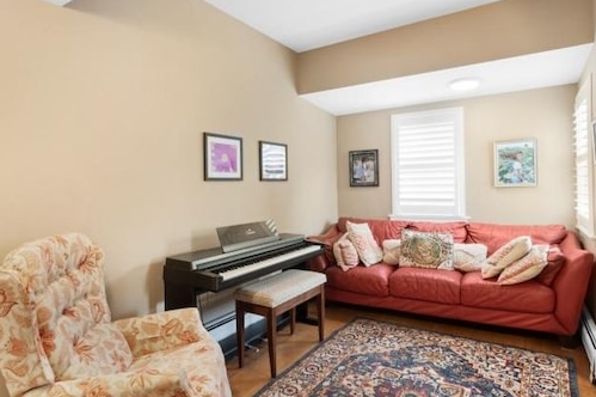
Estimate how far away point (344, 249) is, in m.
3.66
